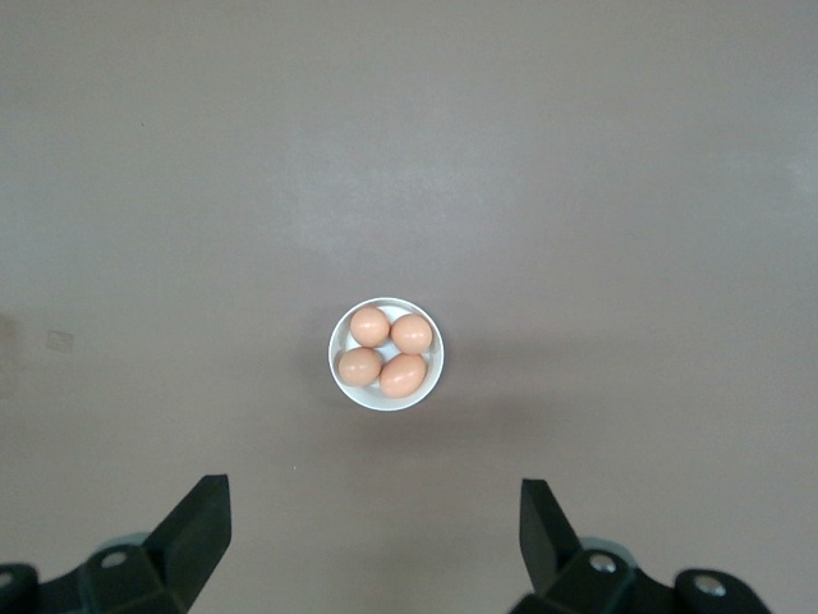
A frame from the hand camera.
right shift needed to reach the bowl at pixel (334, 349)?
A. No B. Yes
A
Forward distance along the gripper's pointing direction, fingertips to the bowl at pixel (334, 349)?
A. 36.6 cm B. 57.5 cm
A
